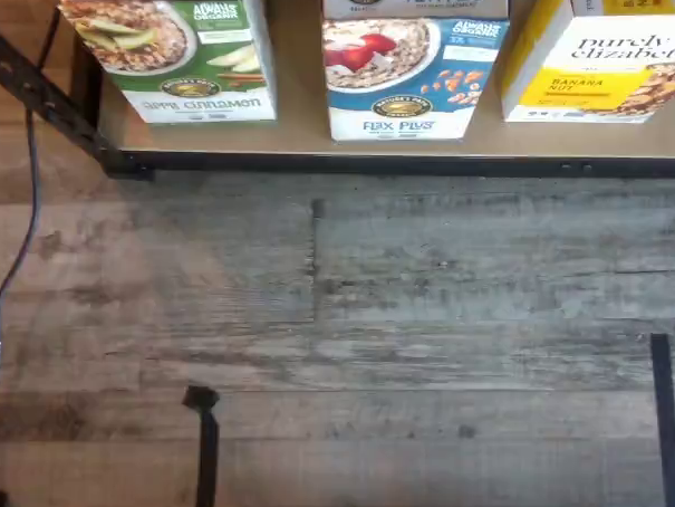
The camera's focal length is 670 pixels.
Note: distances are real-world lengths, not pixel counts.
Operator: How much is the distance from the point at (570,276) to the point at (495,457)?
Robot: 19.8 cm
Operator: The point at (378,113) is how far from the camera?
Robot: 56.9 cm
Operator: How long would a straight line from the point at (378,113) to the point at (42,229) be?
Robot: 39.2 cm
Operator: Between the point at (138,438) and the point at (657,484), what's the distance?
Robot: 51.8 cm
